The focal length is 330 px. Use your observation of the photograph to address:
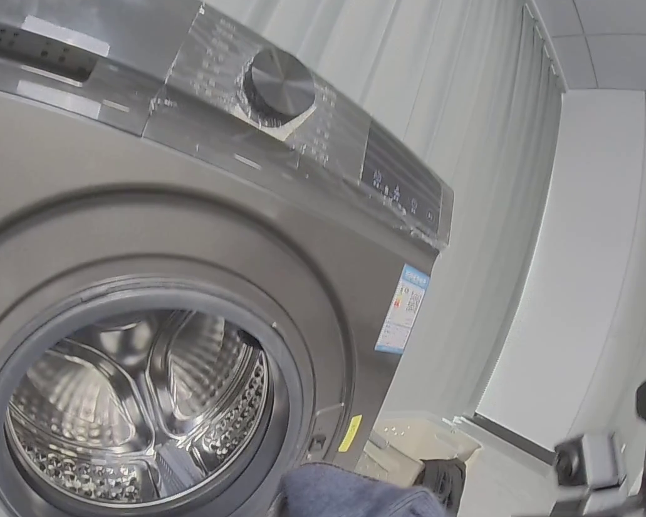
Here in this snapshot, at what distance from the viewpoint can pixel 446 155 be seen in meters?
1.361

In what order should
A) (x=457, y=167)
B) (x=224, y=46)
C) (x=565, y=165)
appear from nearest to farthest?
(x=224, y=46) → (x=457, y=167) → (x=565, y=165)

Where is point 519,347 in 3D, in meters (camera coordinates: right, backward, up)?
(1.454, -2.122, -0.604)

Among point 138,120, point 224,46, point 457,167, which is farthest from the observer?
point 457,167

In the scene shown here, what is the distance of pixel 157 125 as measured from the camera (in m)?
0.209

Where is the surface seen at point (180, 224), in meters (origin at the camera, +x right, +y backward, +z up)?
(-0.110, -0.243, 0.029)

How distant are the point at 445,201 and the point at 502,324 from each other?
6.804 ft

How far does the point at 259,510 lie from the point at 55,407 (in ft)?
1.249

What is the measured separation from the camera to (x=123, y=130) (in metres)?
0.196

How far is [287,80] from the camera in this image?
0.821ft

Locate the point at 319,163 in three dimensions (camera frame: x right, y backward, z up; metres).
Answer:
(-0.003, -0.289, 0.085)

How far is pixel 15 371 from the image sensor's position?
167 mm

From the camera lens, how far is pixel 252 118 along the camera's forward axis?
9.61 inches

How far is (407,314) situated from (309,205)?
215 millimetres

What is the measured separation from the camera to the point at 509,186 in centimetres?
179.7

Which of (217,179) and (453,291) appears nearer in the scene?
(217,179)

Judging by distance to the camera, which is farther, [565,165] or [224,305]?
[565,165]

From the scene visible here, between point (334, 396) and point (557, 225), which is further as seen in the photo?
point (557, 225)

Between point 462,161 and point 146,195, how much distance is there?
150.1 centimetres

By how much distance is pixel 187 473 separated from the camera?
445 mm

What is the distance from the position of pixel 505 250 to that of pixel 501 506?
1441mm

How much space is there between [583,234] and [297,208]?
2.630 meters

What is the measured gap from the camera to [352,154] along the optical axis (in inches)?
12.45
